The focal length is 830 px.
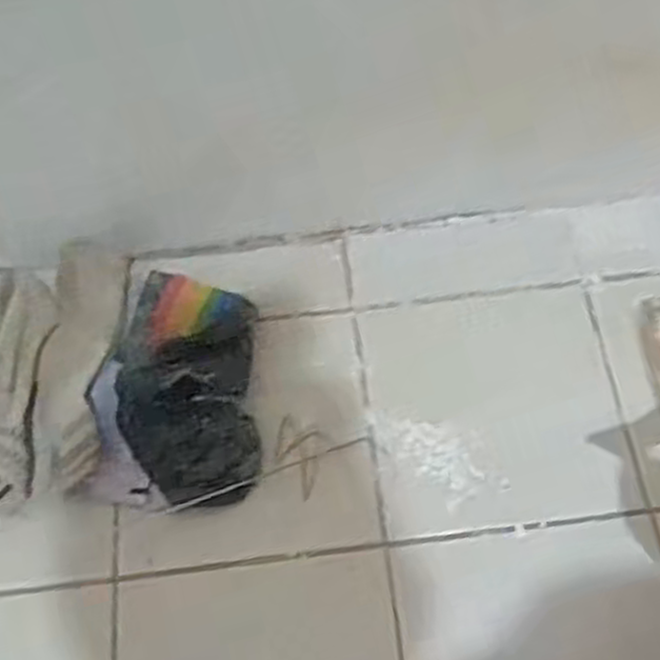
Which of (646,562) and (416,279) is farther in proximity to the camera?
(416,279)

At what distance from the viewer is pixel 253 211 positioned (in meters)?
0.747

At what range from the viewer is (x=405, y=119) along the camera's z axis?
72.5 cm

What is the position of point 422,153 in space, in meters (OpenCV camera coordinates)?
(0.082, -0.157, 0.733)

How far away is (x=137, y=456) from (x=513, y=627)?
0.306 metres

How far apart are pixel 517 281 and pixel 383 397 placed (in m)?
0.160

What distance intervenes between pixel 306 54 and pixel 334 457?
0.342 meters

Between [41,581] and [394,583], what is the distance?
25.7 centimetres

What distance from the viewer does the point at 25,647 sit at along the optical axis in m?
0.600

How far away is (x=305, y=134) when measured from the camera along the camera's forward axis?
28.87 inches

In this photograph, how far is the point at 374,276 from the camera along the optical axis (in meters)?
0.737

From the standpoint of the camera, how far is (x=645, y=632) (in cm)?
59.3

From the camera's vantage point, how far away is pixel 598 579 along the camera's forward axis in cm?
61.2

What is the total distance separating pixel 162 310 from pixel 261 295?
8.5 cm

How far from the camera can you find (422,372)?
68.9 cm

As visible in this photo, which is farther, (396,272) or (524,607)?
(396,272)

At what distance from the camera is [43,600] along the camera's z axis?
61.5 cm

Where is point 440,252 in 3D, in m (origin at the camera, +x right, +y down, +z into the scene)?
(0.099, -0.070, 0.741)

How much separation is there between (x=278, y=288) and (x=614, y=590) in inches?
14.13

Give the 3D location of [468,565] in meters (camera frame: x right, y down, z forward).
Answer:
(0.103, 0.174, 0.617)

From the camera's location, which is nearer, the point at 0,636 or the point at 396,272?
the point at 0,636
